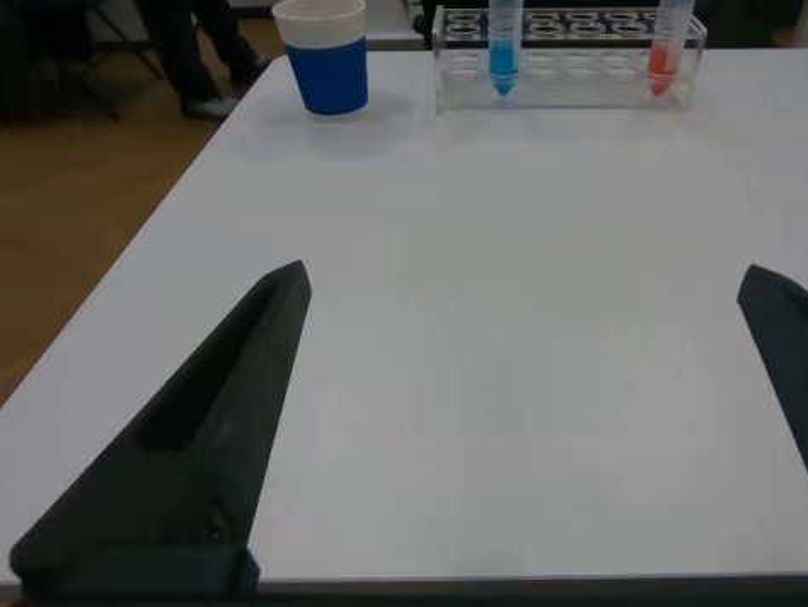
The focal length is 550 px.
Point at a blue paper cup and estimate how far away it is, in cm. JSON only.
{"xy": [323, 23], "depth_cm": 43.6}
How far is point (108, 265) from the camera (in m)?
1.498
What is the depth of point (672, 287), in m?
0.335
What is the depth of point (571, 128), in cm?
48.9
